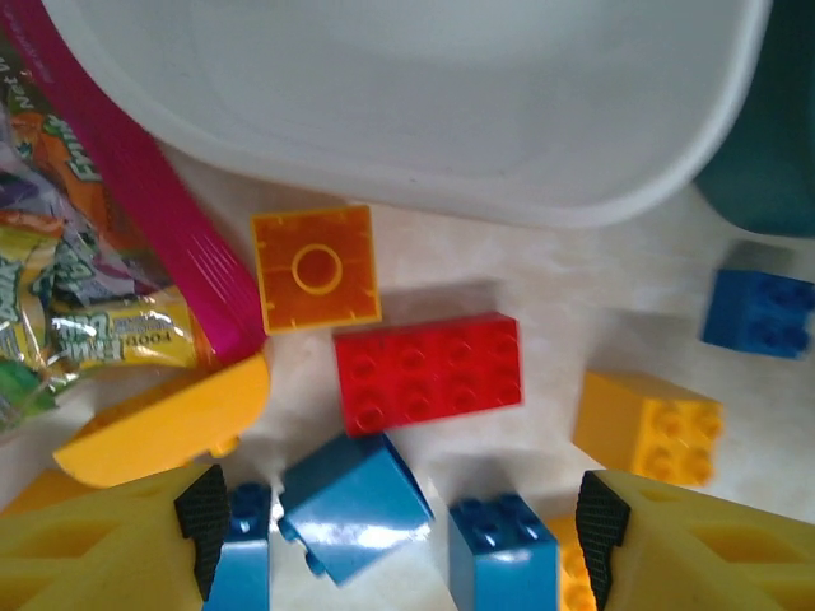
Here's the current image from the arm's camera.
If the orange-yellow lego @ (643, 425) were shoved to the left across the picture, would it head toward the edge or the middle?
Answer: The middle.
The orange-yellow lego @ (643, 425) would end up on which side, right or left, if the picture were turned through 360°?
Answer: Right.
